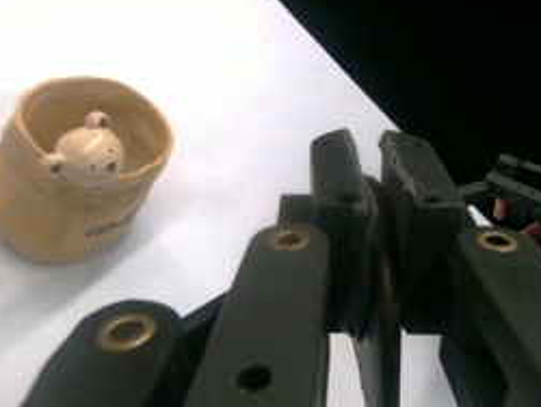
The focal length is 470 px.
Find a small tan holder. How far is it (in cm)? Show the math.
Position in the image: (57, 219)
Opposite edges: (25, 254), (118, 83)
Size in the image = √((118 − 25)² + (254 − 83)²) = 195 px
True size ≈ 10.5 cm
Depth = focal length × true size ÷ size in the image = 470 × 10.5 ÷ 195 = 25.3 cm
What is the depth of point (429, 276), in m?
0.089
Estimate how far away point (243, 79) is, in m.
0.471
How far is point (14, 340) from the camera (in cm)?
23.5
